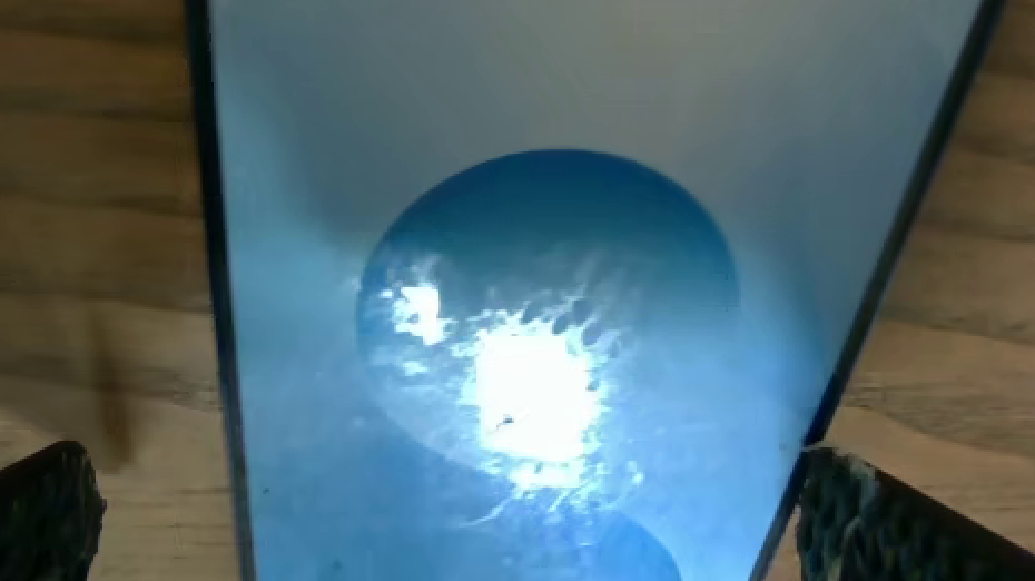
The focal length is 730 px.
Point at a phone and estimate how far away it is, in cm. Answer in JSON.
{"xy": [584, 61], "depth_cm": 7.2}
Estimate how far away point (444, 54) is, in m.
0.071
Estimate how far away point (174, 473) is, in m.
0.103
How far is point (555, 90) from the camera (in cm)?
7.3
